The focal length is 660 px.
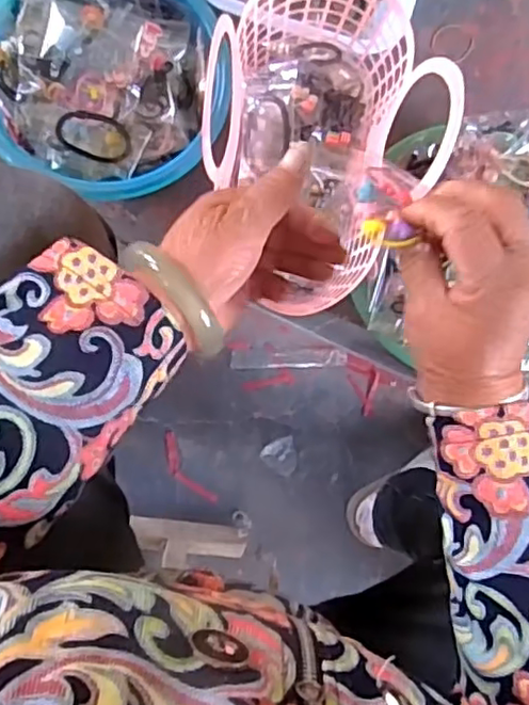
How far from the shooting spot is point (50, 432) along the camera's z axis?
0.31 meters

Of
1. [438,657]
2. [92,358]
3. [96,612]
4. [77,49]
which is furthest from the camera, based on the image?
[77,49]

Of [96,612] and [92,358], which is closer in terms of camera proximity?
[96,612]

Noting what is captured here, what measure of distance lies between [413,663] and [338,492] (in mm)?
427

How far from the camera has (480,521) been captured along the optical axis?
33.7 centimetres

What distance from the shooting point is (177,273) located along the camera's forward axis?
1.134 ft

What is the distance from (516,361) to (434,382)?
0.04 m

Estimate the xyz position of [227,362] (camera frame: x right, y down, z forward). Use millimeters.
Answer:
(-46, 12, 836)

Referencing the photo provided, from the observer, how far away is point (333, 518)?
84.0cm

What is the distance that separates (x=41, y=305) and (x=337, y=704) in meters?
0.23

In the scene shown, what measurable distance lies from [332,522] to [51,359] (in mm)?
599

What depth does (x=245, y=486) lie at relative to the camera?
0.83 m

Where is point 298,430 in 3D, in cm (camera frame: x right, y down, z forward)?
(4.4, 10.0, 84.4)

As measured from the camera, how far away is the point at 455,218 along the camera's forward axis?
0.31 m

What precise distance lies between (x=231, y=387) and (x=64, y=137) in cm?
37.2

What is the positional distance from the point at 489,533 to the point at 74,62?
1.656 ft

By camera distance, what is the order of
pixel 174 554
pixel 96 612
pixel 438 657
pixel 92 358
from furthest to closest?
pixel 174 554 → pixel 438 657 → pixel 92 358 → pixel 96 612

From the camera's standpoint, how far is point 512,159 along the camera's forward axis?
60.3 centimetres

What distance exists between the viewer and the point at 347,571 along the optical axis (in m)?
0.84

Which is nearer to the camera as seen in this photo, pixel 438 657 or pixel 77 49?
pixel 438 657

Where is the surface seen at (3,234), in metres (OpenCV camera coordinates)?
(-0.136, -0.062, 0.349)

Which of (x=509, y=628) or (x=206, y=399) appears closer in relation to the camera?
(x=509, y=628)

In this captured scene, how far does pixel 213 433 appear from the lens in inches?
32.64
